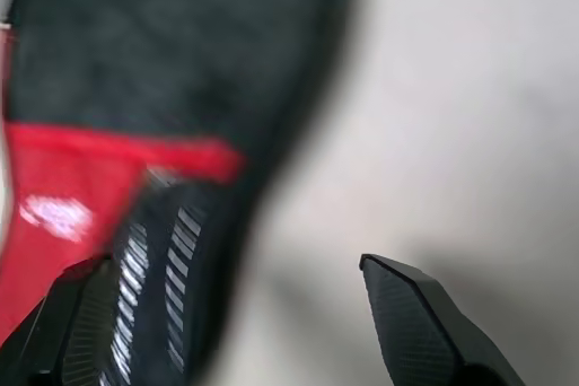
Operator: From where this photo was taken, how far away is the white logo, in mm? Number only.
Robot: 189
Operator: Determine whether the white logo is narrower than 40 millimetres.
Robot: Yes.
